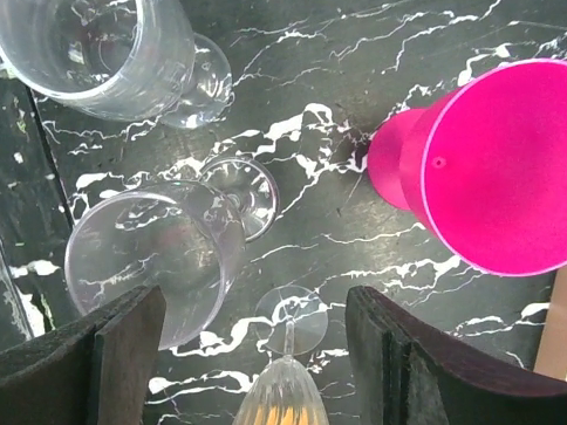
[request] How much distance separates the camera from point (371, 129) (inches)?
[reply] around 13.5 in
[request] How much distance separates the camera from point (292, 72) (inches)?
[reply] around 13.3 in
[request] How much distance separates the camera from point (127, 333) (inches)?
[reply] around 4.4 in
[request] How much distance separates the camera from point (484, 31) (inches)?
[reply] around 13.0 in
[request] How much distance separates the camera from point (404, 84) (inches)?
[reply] around 13.3 in
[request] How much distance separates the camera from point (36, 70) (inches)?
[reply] around 7.0 in
